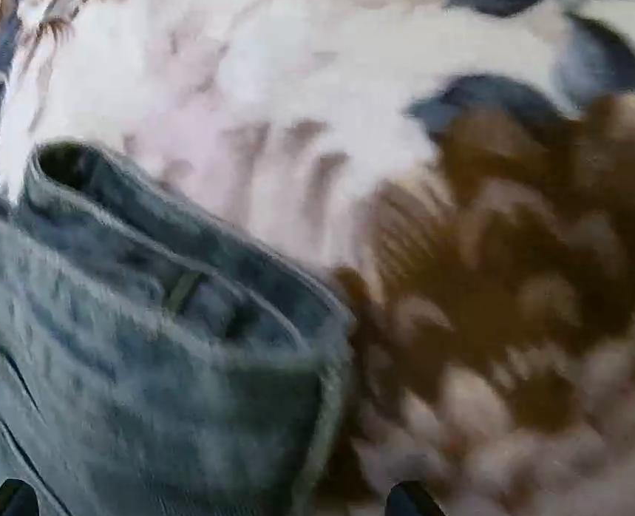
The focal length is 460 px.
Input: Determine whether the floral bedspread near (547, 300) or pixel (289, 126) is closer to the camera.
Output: The nearer one is the floral bedspread near (547, 300).
